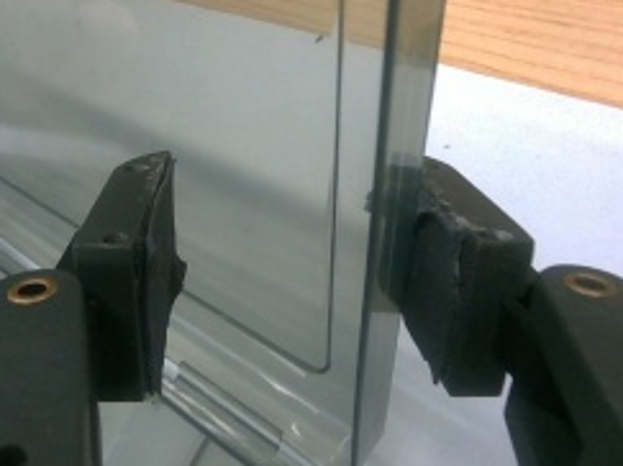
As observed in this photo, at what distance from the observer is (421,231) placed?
0.297 ft

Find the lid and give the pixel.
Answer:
(208, 119)

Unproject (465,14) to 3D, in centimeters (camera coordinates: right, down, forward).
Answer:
(5.9, -8.5, 22.2)

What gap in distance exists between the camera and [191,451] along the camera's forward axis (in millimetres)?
165

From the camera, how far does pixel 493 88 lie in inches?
7.14

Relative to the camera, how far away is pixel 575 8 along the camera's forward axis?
0.683 ft

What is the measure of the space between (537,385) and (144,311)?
5.0 centimetres

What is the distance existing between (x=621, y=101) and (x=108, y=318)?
180mm

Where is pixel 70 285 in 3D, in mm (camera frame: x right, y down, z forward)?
(-31, 7, 69)

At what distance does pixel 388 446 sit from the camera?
0.152 metres

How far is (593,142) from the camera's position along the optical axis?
0.543 feet

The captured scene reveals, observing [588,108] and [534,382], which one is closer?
[534,382]

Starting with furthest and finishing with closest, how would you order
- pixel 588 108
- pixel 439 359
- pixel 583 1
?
pixel 583 1 > pixel 588 108 > pixel 439 359

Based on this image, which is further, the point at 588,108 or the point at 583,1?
the point at 583,1

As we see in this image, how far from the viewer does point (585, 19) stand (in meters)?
0.206

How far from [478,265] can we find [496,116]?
11.3cm

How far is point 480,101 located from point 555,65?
42 mm

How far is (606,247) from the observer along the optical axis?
154 mm
